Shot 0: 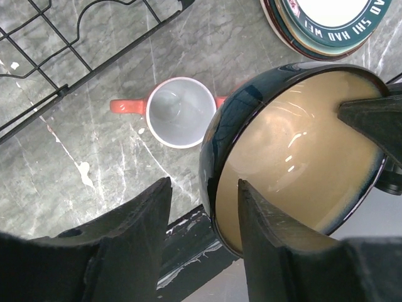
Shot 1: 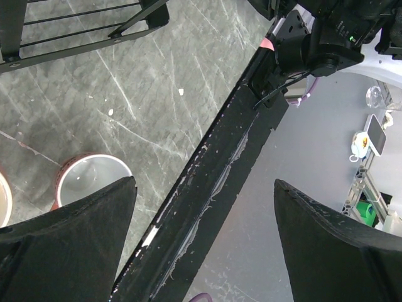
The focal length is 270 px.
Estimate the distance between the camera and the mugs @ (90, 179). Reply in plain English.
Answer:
The camera sees the mugs @ (90, 179) at a depth of 333 mm.
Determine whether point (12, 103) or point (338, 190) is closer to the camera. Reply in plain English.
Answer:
When point (12, 103) and point (338, 190) are compared by distance to the camera, the closer is point (12, 103).
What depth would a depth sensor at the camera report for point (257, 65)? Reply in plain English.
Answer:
The z-distance from the camera to point (257, 65) is 480 mm.
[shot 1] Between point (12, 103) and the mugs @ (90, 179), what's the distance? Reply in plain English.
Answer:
Going straight from point (12, 103) to the mugs @ (90, 179) covers 113 mm.
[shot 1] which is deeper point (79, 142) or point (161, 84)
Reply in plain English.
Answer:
Given point (79, 142) and point (161, 84), the farther one from the lens is point (161, 84).
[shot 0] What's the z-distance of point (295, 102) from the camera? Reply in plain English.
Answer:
The camera sees point (295, 102) at a depth of 173 mm.
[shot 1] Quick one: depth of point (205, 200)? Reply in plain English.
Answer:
Along the camera's viewing axis, point (205, 200) is 439 mm out.
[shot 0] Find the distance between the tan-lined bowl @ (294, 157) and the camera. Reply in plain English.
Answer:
Relative to the camera, the tan-lined bowl @ (294, 157) sits at a depth of 196 mm.
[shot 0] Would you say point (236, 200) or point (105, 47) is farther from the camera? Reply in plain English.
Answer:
Checking point (236, 200) against point (105, 47), the farther from the camera turns out to be point (105, 47).
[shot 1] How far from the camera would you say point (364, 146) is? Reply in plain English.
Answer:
The camera sees point (364, 146) at a depth of 729 mm.
